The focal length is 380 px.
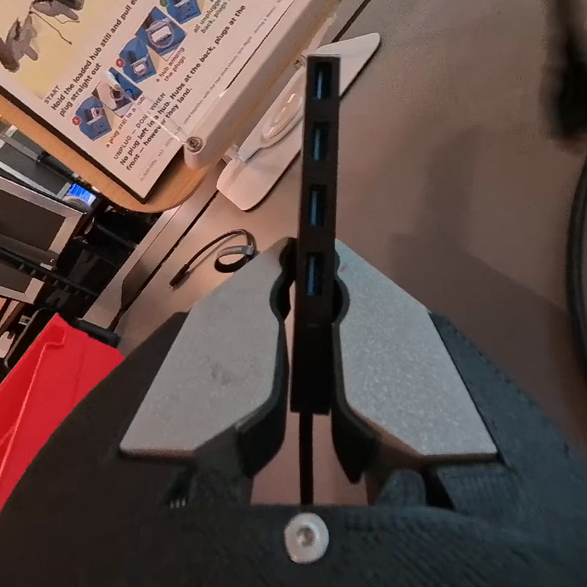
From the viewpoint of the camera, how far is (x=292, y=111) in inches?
15.94

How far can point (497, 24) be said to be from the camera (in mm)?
239

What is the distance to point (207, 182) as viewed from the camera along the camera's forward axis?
551 millimetres

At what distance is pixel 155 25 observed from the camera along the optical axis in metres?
0.287

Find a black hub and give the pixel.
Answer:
(318, 216)

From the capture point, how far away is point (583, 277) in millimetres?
135

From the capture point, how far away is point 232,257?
367 millimetres

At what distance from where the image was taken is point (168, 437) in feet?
0.225

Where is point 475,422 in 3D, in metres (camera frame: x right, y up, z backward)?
(0.034, -0.023, -0.069)

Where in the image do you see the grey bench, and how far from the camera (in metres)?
(468, 167), 0.200 metres

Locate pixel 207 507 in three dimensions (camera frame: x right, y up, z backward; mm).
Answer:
(-12, -30, -56)

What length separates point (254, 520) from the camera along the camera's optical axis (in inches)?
2.11
